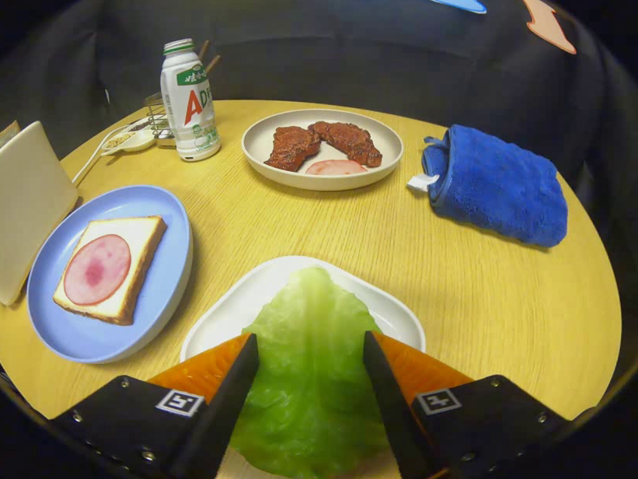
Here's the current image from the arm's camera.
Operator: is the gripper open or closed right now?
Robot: partly open, lettuce between the fingers
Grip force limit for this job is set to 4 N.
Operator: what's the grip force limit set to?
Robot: The grip force limit is 4 N.
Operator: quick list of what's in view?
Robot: bread with ham slice, lettuce, meat pieces, plates, bottle, blue towel, table, gripper
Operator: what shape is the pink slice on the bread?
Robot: It's roughly round, a flat oval disc from this angle.
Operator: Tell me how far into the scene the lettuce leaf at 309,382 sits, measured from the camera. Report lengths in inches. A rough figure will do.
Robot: 5 inches
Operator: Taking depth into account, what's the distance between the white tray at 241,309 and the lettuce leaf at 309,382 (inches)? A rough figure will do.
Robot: 3 inches
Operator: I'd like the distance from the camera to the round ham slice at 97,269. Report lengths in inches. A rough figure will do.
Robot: 6 inches
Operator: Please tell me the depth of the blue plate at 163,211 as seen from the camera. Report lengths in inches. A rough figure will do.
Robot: 8 inches
